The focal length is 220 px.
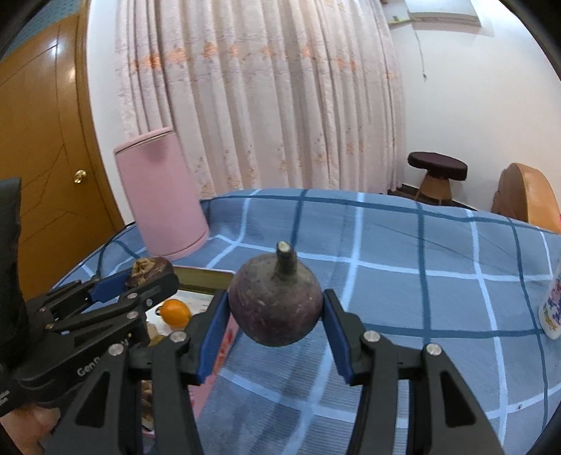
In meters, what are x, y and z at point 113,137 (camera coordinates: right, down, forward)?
(-0.757, -0.431, 0.727)

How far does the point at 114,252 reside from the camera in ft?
1.238

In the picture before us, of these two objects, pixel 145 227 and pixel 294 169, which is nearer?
pixel 145 227

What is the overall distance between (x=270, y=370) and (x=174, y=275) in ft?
0.416

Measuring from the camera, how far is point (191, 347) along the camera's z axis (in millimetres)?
69

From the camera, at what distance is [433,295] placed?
222mm

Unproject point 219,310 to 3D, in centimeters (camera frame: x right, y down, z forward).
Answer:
(-2.9, 3.9, 9.6)

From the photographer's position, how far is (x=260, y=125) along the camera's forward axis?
111.4cm

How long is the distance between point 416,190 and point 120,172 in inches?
103.97

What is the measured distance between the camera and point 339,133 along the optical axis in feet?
4.741

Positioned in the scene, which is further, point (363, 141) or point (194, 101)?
point (363, 141)

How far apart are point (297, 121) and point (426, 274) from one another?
48.17 inches

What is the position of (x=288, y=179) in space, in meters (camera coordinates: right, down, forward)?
(0.053, -0.300, 1.356)

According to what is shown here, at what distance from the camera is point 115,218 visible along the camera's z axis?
2.808 feet

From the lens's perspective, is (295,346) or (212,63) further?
(212,63)

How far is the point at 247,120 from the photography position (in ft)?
3.429

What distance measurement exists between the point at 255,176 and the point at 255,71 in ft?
2.010

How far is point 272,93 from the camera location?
1045 mm

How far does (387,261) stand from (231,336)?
23.4 centimetres

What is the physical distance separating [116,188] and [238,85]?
785 millimetres

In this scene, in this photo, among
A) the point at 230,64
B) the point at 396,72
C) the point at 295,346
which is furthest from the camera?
the point at 396,72

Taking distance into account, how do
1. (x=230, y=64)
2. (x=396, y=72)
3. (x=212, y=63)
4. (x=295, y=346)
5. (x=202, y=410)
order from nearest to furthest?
(x=202, y=410) → (x=295, y=346) → (x=212, y=63) → (x=230, y=64) → (x=396, y=72)

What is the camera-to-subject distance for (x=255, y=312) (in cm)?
9.3
